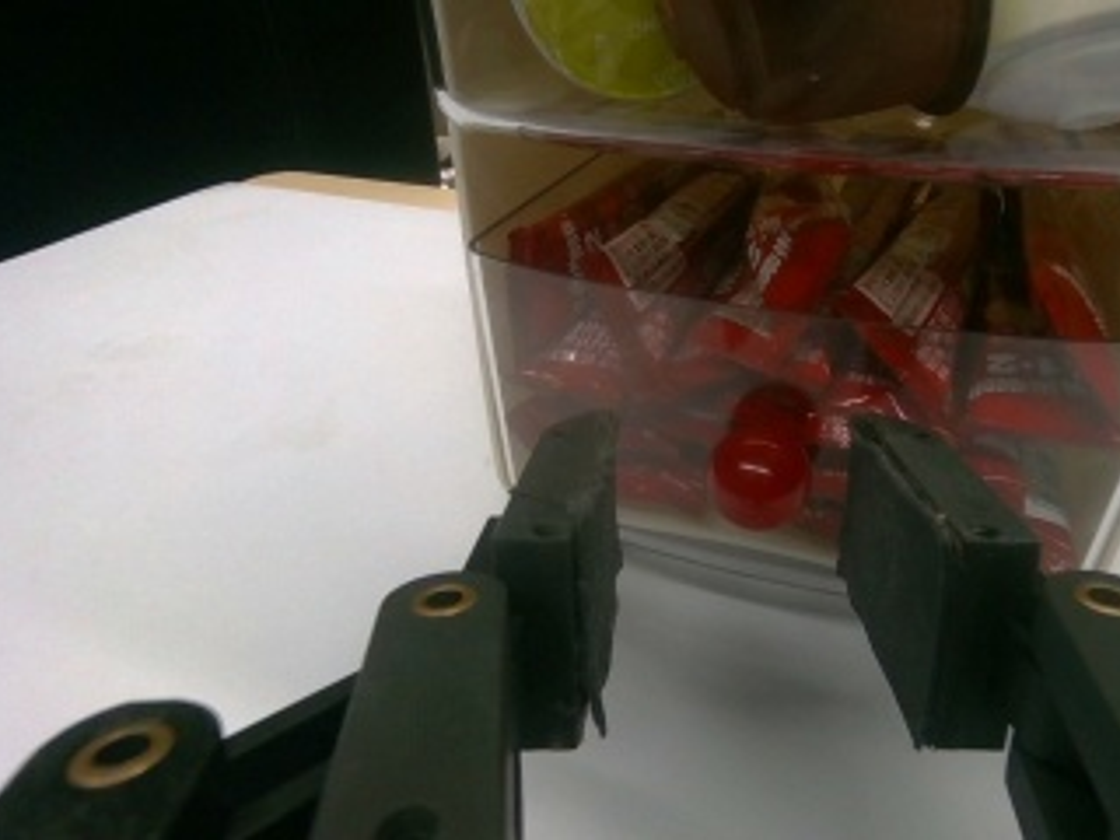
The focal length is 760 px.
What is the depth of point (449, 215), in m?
0.389
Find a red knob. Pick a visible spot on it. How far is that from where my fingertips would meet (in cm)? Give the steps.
Where the fingertips would meet: at (724, 464), depth ~ 11.2 cm
Red knob: at (761, 460), depth ~ 10.0 cm
Forward = object depth - fingertip depth = 10.0 - 11.2 = -1.2 cm
Right of the fingertips ~ 0.4 cm
Down from the fingertips ~ -0.1 cm
Straight-line distance = sqrt(forward**2 + right**2 + down**2) = sqrt((-1.2)**2 + 0.4**2 + (-0.1)**2) = 1.3 cm
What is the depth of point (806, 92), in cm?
10.4
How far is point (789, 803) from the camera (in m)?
0.137
